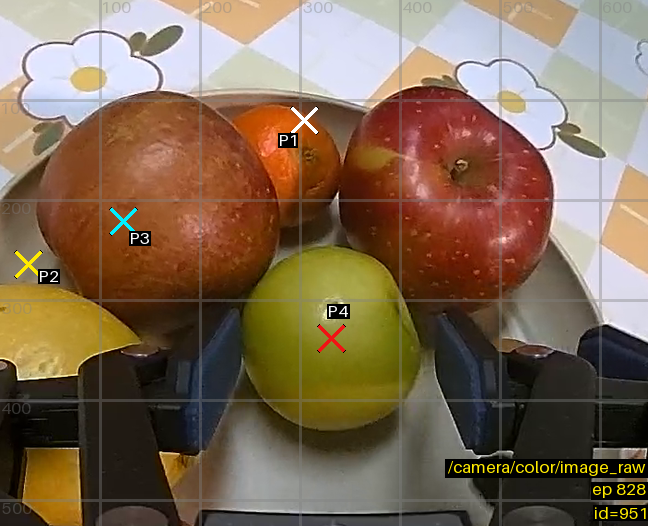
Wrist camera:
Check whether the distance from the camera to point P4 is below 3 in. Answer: No.
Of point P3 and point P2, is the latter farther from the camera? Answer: Yes.
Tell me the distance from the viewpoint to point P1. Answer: About 8.3 in.
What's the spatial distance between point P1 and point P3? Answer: About 3.0 in.
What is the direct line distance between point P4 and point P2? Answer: About 3.6 in.
